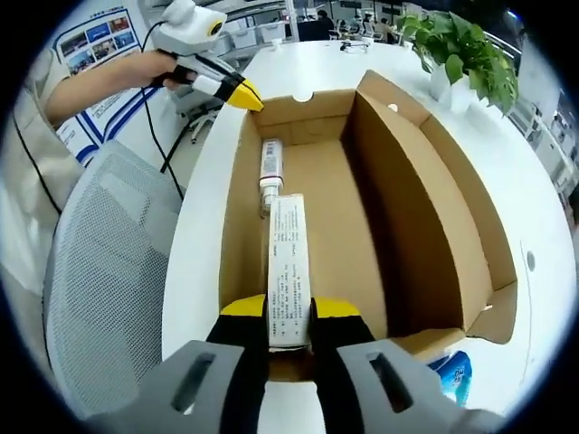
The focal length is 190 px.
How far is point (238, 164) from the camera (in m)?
0.173
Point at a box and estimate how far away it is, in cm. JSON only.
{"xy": [407, 237], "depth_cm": 14.8}
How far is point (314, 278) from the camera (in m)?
0.184
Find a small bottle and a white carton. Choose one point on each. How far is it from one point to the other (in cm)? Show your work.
Small bottle: at (272, 162), depth ≈ 23.9 cm
White carton: at (288, 273), depth ≈ 12.0 cm
Gap across the image ≈ 10.7 cm
Depth gap = 23.9 − 12.0 = 11.9 cm
Distance = √(gap across the image² + depth gap²) = √(10.7² + 11.9²) = 16.0 cm
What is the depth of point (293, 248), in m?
0.130
